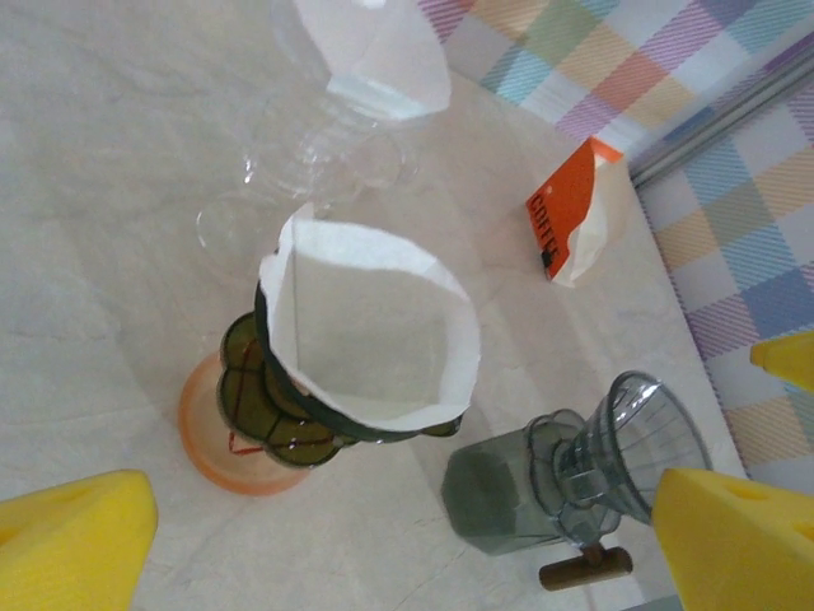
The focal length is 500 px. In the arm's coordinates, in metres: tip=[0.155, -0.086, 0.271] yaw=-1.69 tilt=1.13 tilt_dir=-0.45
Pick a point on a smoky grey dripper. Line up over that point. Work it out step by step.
Smoky grey dripper: pixel (611, 446)
Spot straight below the gripper: (134, 579)
Gap right in the image ~ 0.207 m
Gap up in the image ~ 0.067 m
Image right, in the arm's axes = (cos(yaw), sin(yaw)) = (cos(-1.69), sin(-1.69)) = (-0.119, -0.993)
Image up, in the arm's axes = (-sin(yaw), cos(yaw)) = (0.993, -0.119)
Move = gap right * image right + gap up * image up = 0.207 * (-0.119, -0.993) + 0.067 * (0.993, -0.119) = (0.042, -0.214) m
Goal = tip + move = (0.155, -0.086) + (0.042, -0.214) = (0.197, -0.300) m
Distance to move = sqrt(0.042**2 + (-0.214)**2) = 0.218 m
Already lined up (within 0.02 m)? 0.218 >= 0.02, so no
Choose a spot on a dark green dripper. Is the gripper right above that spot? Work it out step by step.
Dark green dripper: pixel (261, 401)
Spot straight below the gripper: (134, 579)
Gap right in the image ~ 0.025 m
Gap up in the image ~ 0.079 m
Image right, in the arm's axes = (cos(yaw), sin(yaw)) = (cos(-1.69), sin(-1.69)) = (-0.119, -0.993)
Image up, in the arm's axes = (-sin(yaw), cos(yaw)) = (0.993, -0.119)
Move = gap right * image right + gap up * image up = 0.025 * (-0.119, -0.993) + 0.079 * (0.993, -0.119) = (0.075, -0.034) m
Goal = tip + move = (0.155, -0.086) + (0.075, -0.034) = (0.230, -0.120) m
Distance to move = sqrt(0.075**2 + (-0.034)**2) = 0.082 m
Lined up (within 0.02 m)? 0.082 >= 0.02, so no
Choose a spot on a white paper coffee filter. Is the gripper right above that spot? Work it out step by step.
White paper coffee filter: pixel (369, 332)
Spot straight below the gripper: (134, 579)
Gap right in the image ~ 0.060 m
Gap up in the image ~ 0.109 m
Image right, in the arm's axes = (cos(yaw), sin(yaw)) = (cos(-1.69), sin(-1.69)) = (-0.119, -0.993)
Image up, in the arm's axes = (-sin(yaw), cos(yaw)) = (0.993, -0.119)
Move = gap right * image right + gap up * image up = 0.060 * (-0.119, -0.993) + 0.109 * (0.993, -0.119) = (0.101, -0.073) m
Goal = tip + move = (0.155, -0.086) + (0.101, -0.073) = (0.256, -0.159) m
Distance to move = sqrt(0.101**2 + (-0.073)**2) = 0.125 m
Lined up (within 0.02 m)? 0.125 >= 0.02, so no
